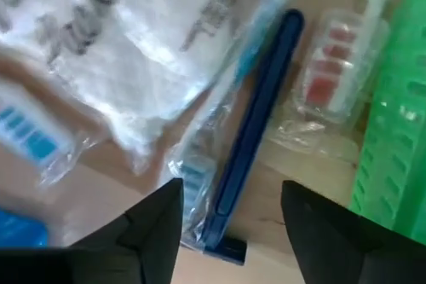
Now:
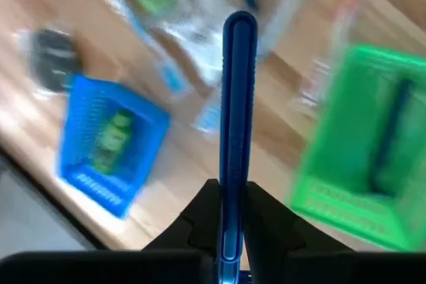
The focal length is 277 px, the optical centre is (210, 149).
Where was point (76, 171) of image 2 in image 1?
out of view
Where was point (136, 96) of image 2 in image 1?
out of view
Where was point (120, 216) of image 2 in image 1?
out of view
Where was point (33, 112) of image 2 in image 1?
out of view
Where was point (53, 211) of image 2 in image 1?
out of view
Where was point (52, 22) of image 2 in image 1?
out of view
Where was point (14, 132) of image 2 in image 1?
out of view
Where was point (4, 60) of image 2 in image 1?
out of view
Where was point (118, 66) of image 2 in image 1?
out of view
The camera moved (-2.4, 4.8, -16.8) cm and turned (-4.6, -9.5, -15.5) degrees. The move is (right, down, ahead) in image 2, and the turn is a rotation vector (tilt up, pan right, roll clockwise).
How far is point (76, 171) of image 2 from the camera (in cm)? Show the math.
In image 1: out of view, so can't triangulate
Estimated depth ≈ 38.1 cm
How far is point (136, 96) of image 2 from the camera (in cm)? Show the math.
In image 1: out of view, so can't triangulate
Estimated depth ≈ 34.2 cm
